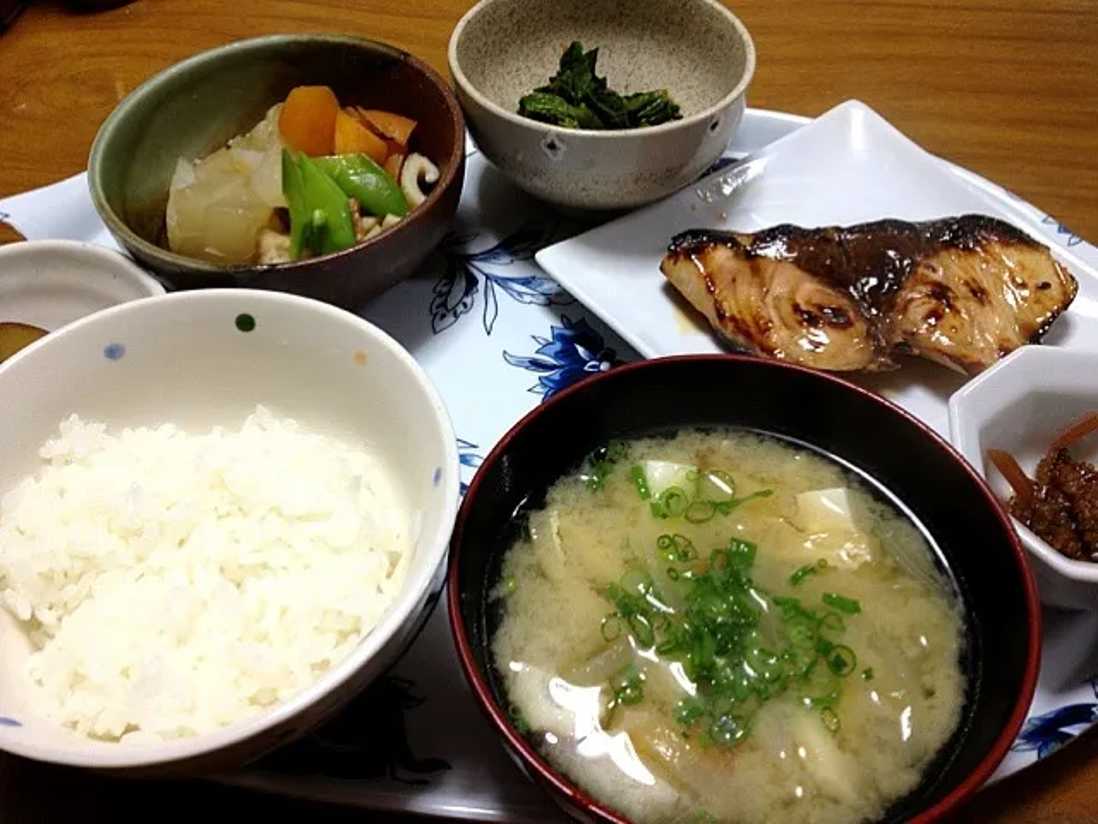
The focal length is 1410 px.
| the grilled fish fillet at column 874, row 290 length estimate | 12.6 cm |
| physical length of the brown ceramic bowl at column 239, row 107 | 12.0 cm |
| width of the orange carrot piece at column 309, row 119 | 2.2 cm |
